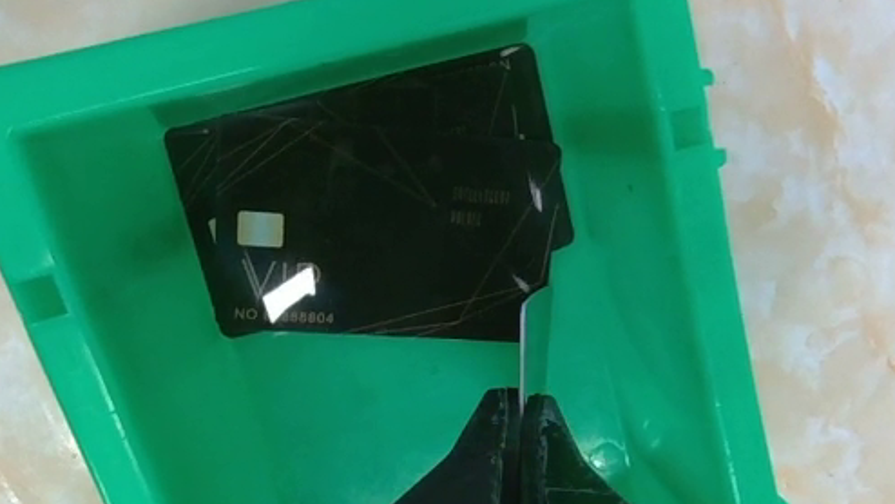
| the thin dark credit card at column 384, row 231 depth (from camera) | 194 millimeters |
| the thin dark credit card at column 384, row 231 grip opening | 52 millimeters |
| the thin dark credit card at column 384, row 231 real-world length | 90 millimeters |
